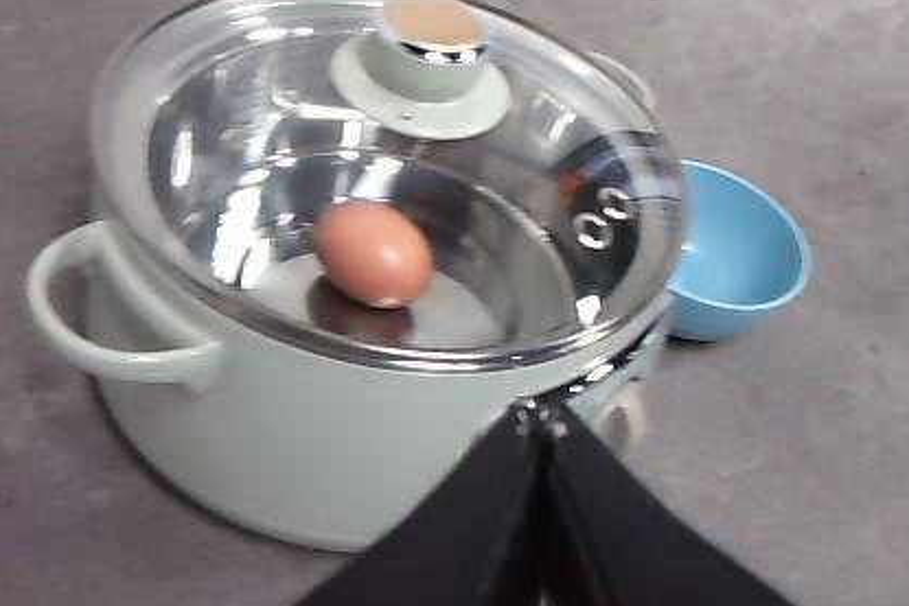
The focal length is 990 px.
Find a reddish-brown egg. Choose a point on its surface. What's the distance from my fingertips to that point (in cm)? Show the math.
Where the fingertips would meet: pixel (539, 429), depth: about 13.3 cm
Reddish-brown egg: pixel (371, 254), depth: about 42.8 cm
Forward = object depth - fingertip depth = 42.8 - 13.3 = 29.5 cm
Right of the fingertips: about -7.3 cm
Down from the fingertips: about -1.6 cm
Total distance = sqrt(forward^2 + right^2 + down^2) = sqrt(29.5^2 + (-7.3)^2 + (-1.6)^2) = 30.4 cm
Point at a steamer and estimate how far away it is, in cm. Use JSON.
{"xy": [303, 401], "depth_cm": 33.0}
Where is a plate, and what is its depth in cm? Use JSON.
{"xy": [734, 254], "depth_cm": 58.1}
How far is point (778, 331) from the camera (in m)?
0.580
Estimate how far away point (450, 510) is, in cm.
9.7
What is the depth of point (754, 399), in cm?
53.7
